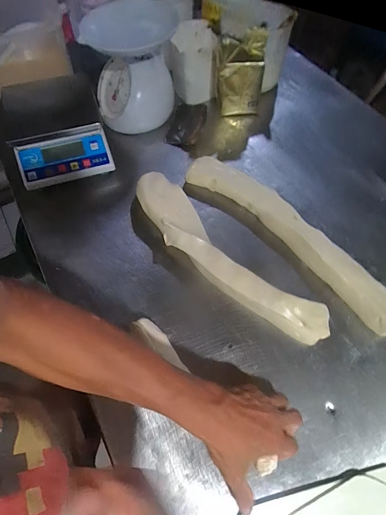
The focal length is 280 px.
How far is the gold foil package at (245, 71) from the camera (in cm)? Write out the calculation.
Edges: (248, 29), (239, 116)
Real size ≈ 19.8 cm
Apparent size = √((248 - 239)² + (116 - 29)²) = 87 px
Depth = focal length × real size / apparent size = 280 × 19.8 / 87 = 63.7 cm
